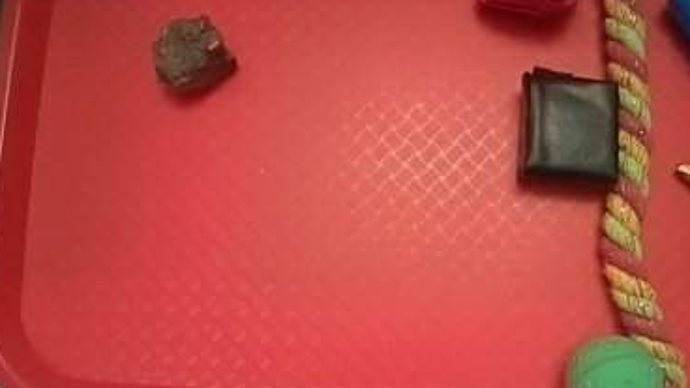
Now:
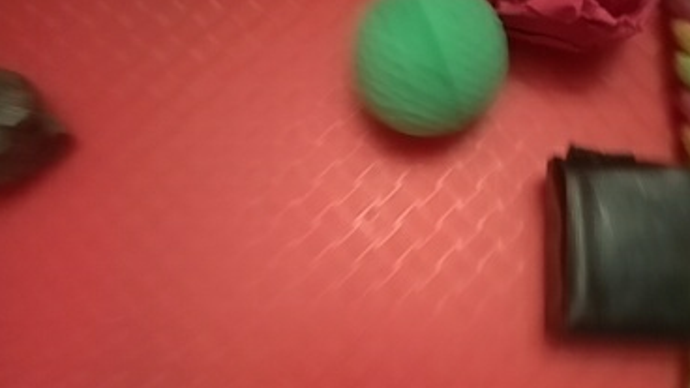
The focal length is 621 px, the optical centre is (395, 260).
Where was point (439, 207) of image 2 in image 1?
[456, 108]
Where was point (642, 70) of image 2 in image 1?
[585, 28]
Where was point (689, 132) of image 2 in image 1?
[611, 64]
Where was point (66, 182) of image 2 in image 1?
[232, 90]
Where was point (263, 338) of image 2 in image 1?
[349, 183]
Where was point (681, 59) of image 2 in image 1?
[607, 20]
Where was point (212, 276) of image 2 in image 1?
[319, 146]
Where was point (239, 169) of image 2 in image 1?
[336, 84]
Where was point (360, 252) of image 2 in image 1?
[409, 133]
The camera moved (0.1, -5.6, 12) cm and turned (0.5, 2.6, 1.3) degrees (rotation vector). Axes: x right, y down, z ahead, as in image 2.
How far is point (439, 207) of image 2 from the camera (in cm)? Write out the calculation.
In image 1: (456, 108)
Lens distortion: small
Without the rotation = (456, 108) rotated by (-0.5, -2.6, -1.3) degrees = (424, 113)
Disparity in y = 113 - 207 = -94 px
Pixels from centre = 113 - 260 = -147 px
Depth = (focal length × move down - pixels from centre × move ahead) / disparity = (621 × (-5.6) - (-147) × 12) / (-94) = (-3477.6 - (-1764)) / (-94) = -1713.6 / (-94) = 18.2 cm
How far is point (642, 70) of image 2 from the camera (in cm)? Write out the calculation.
In image 1: (585, 28)
Lens distortion: small
Without the rotation = (585, 28) rotated by (-0.5, -2.6, -1.3) degrees = (549, 33)
Disparity in x = 549 - 642 = -93 px
Pixels from centre = 549 - 395 = 154 px
Depth = (focal length × move right - pixels from centre × move ahead) / disparity = (621 × 0.1 - 154 × 12) / (-93) = (62.1 - 1848) / (-93) = -1785.9 / (-93) = 19.2 cm
